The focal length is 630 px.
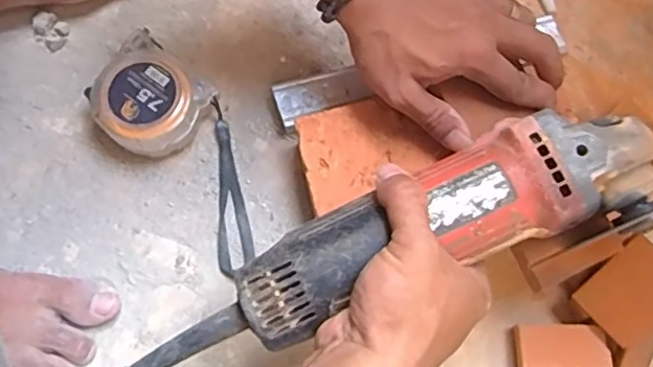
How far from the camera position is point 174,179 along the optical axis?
471 mm

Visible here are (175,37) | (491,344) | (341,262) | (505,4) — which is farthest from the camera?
(175,37)

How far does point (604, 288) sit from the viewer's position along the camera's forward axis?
1.358ft

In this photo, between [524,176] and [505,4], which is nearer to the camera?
[524,176]

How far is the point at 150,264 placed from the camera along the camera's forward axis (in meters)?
0.455

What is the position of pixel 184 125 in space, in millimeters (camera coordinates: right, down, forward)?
(-100, -41, 450)

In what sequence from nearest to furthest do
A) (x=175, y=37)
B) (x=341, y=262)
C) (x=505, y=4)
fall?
(x=341, y=262) → (x=505, y=4) → (x=175, y=37)

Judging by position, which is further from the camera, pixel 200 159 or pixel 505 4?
pixel 200 159

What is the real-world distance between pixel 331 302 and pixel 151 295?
0.176 meters

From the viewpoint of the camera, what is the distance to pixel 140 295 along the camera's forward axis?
0.450m

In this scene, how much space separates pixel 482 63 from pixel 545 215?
0.104 metres

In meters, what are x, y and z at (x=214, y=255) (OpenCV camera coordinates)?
(-0.080, 0.052, 0.457)

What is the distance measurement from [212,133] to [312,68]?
3.63 inches

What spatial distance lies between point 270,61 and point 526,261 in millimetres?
247

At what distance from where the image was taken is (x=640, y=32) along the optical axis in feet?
1.632

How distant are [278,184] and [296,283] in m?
0.157

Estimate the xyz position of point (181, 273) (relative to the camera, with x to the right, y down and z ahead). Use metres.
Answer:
(-0.103, 0.064, 0.454)

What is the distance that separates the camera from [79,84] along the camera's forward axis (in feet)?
1.612

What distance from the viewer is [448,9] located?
1.248ft

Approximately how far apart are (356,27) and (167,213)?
19.7 centimetres

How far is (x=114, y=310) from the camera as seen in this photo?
0.439 m

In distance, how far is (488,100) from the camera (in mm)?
408

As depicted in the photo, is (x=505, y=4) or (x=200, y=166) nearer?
(x=505, y=4)
